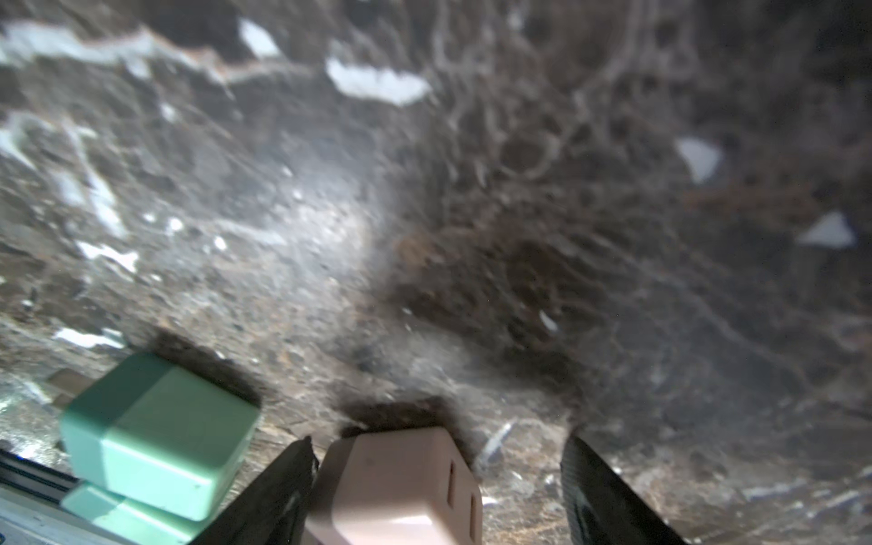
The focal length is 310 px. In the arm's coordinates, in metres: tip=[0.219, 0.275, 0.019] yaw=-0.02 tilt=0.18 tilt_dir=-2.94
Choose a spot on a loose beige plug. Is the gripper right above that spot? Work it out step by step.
Loose beige plug: at (397, 485)
Spot straight below the gripper: (433, 451)
Error right in the picture ≈ -0.009 m
Error up in the picture ≈ 0.000 m
Picture right, in the arm's axes = (cos(yaw), sin(yaw)) = (cos(-0.02), sin(-0.02)) = (1.000, -0.020)
Picture up, in the arm's axes = (-sin(yaw), cos(yaw)) = (0.020, 1.000)
Move = error right * picture right + error up * picture up = -0.009 * (1.000, -0.020) + 0.000 * (0.020, 1.000) = (-0.009, 0.000) m
Target = tip + move = (0.219, 0.275) + (-0.009, 0.000) = (0.210, 0.275) m
Length of the move = sqrt((-0.009)^2 + 0.000^2) = 0.009 m
Lined up (within 0.02 m)? 0.009 < 0.02, so yes
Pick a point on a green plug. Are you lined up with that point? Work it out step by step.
Green plug: at (156, 433)
Spot straight below the gripper: (433, 451)
Error right in the picture ≈ -0.079 m
Error up in the picture ≈ 0.010 m
Picture right, in the arm's axes = (cos(yaw), sin(yaw)) = (cos(-0.02), sin(-0.02)) = (1.000, -0.020)
Picture up, in the arm's axes = (-sin(yaw), cos(yaw)) = (0.020, 1.000)
Move = error right * picture right + error up * picture up = -0.079 * (1.000, -0.020) + 0.010 * (0.020, 1.000) = (-0.079, 0.012) m
Target = tip + move = (0.219, 0.275) + (-0.079, 0.012) = (0.140, 0.287) m
Length of the move = sqrt((-0.079)^2 + 0.012^2) = 0.080 m
Lined up (within 0.02 m)? 0.080 >= 0.02, so no
